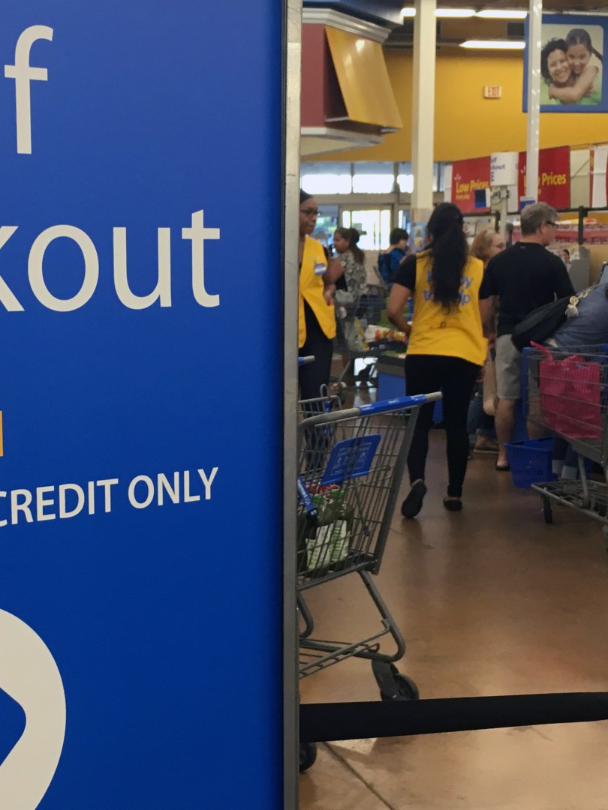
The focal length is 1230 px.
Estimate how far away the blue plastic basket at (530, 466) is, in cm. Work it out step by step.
Opposite edges: (529, 439), (529, 487)
Actual size: about 25.8 cm
Size in pixels = 487 - 439 = 48 px
Distance from the camera = focal length * actual size / size in pixels = 1230 * 25.8 / 48 = 661.1 cm
